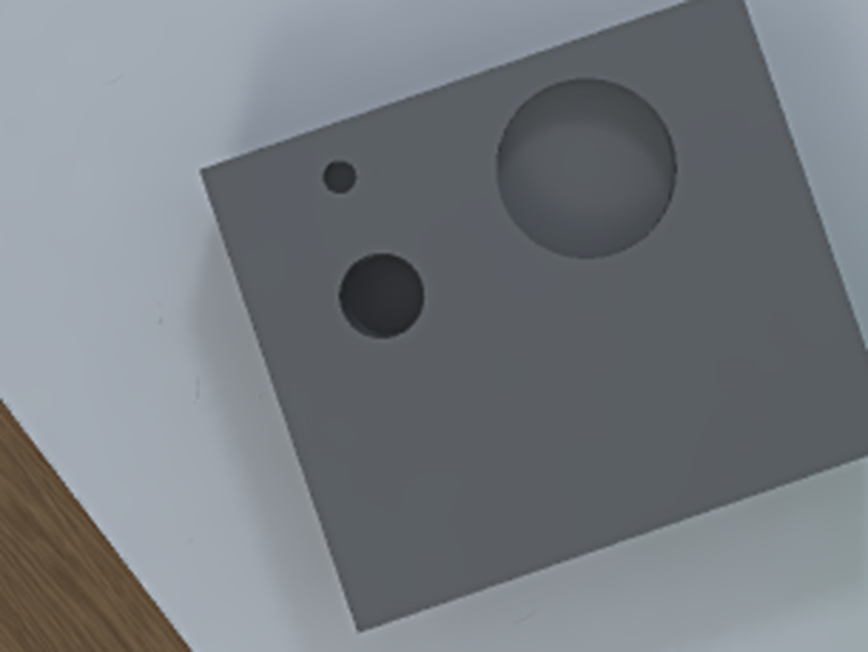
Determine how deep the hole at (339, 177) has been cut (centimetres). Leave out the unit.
0.8
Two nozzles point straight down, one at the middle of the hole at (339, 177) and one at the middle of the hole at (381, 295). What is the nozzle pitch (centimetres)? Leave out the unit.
3.6
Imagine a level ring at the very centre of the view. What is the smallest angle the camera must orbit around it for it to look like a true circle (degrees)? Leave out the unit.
4
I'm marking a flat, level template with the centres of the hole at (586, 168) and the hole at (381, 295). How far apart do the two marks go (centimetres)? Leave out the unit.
7.0
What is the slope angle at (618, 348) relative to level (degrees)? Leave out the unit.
0
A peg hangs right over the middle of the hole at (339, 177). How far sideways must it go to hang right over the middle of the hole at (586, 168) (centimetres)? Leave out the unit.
7.1
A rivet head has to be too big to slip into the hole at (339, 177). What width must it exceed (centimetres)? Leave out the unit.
1.0
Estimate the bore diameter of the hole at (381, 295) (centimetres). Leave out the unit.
2.5
